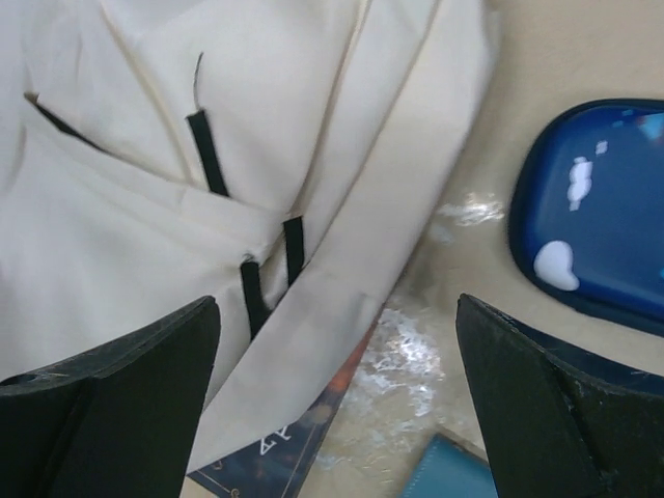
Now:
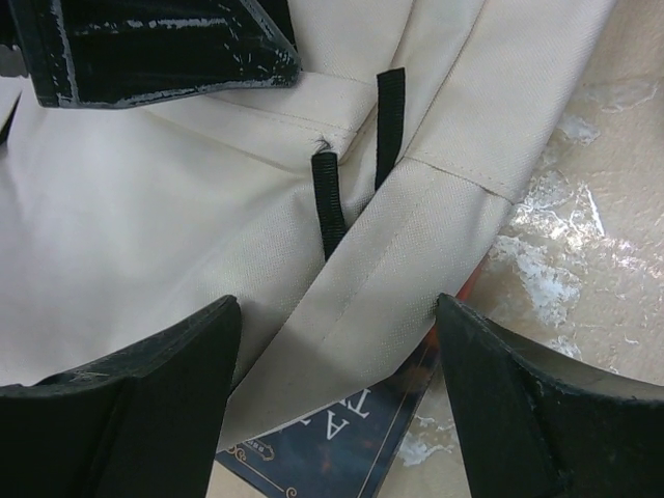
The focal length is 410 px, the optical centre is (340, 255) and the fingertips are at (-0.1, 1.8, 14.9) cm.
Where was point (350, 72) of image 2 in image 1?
[265, 203]
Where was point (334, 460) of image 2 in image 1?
[266, 469]
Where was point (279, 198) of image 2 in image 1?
[217, 289]
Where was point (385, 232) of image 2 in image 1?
[295, 319]
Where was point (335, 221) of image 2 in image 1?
[259, 310]
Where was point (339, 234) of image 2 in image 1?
[262, 319]
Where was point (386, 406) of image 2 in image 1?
[302, 431]
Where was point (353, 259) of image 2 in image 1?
[274, 336]
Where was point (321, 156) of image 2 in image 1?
[247, 264]
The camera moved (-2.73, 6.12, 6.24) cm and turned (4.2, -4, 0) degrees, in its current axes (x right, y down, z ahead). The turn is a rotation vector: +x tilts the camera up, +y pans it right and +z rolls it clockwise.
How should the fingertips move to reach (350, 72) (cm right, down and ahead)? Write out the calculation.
Same point in image 1: (265, 203)
Lens distortion: small
Without the rotation = (265, 203) rotated by (-4.2, 4, 0) degrees = (295, 234)
Parallax in y = 234 - 72 = 162 px
Pixels from centre = 234 - 255 = -21 px
Depth = (focal length * move down - pixels from centre * move ahead) / parallax = (410 * 6.12 - (-21) * 6.24) / 162 = (2509.2 - (-131.04)) / 162 = 2640.24 / 162 = 16.3 cm
Right of the camera = (x - centre x) * depth / focal length = (350 - 340) * 16.3 / 410 = 0.4 cm
Down from the camera = (y - centre y) * depth / focal length = (72 - 255) * 16.3 / 410 = -7.3 cm
From the fingertips = (right, down, depth) - fingertips = (0.4, -7.3, 16.3) - (-0.1, 1.8, 14.9) = (0.5, -9.1, 1.4) cm
Between the fingers? no
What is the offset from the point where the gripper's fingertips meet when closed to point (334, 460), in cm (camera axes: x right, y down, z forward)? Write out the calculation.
Same point in image 1: (266, 469)
Lens distortion: small
Without the rotation = (266, 469) rotated by (-4.2, 4, 0) degrees = (293, 506)
Parallax in y = 506 - 460 = 46 px
Pixels from centre = 506 - 255 = 251 px
Depth = (focal length * move down - pixels from centre * move ahead) / parallax = (410 * 6.12 - 251 * 6.24) / 46 = (2509.2 - 1566.24) / 46 = 942.96 / 46 = 20.5 cm
Right of the camera = (x - centre x) * depth / focal length = (334 - 340) * 20.5 / 410 = -0.3 cm
Down from the camera = (y - centre y) * depth / focal length = (460 - 255) * 20.5 / 410 = 10.2 cm
From the fingertips = (right, down, depth) - fingertips = (-0.3, 10.2, 20.5) - (-0.1, 1.8, 14.9) = (-0.2, 8.4, 5.6) cm
Between the fingers? no
